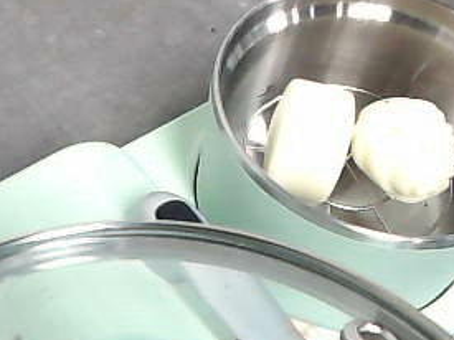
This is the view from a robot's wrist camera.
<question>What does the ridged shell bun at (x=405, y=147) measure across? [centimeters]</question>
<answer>5.6</answer>
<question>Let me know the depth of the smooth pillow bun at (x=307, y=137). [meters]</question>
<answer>0.365</answer>
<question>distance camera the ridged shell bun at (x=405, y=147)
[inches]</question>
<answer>14.3</answer>
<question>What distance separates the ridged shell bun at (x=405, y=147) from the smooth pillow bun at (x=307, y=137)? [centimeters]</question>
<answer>4.7</answer>
